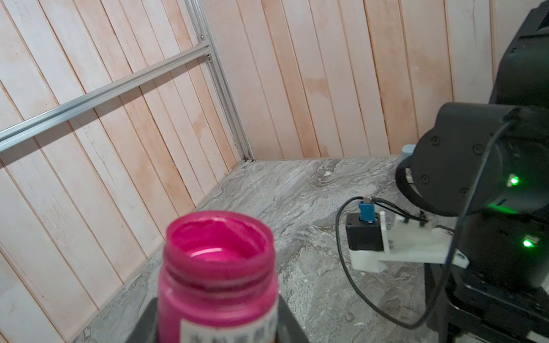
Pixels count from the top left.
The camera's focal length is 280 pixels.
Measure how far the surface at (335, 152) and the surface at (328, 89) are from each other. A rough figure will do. About 7 in.
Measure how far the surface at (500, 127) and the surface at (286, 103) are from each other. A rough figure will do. About 26 in.
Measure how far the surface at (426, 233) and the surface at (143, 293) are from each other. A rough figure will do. About 20 in.
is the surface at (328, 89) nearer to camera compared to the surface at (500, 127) No.
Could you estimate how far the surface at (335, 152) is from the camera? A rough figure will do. Maybe 34 in.
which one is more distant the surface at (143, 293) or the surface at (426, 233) The more distant is the surface at (143, 293).
